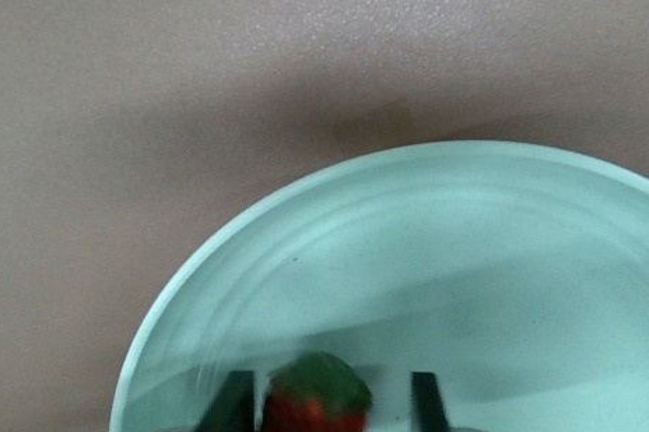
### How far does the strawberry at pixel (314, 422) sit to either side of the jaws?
3 mm to the left.

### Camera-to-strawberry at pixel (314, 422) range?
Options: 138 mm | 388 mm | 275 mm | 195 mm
138 mm

